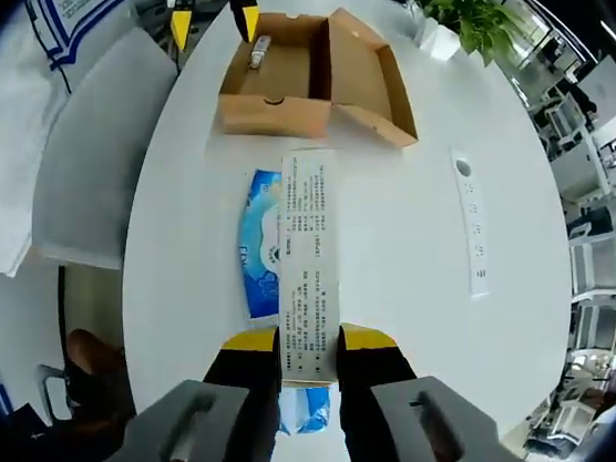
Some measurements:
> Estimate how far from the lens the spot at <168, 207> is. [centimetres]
That's 30.5 centimetres.
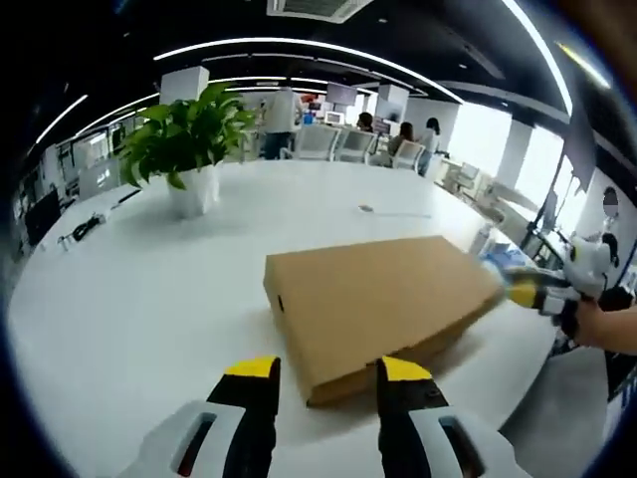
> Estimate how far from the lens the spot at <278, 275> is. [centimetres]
That's 21.2 centimetres.
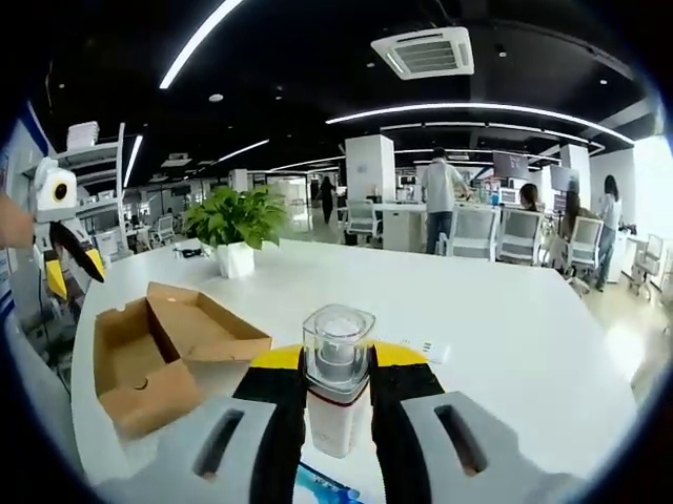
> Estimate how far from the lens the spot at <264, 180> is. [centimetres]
That's 558.9 centimetres.
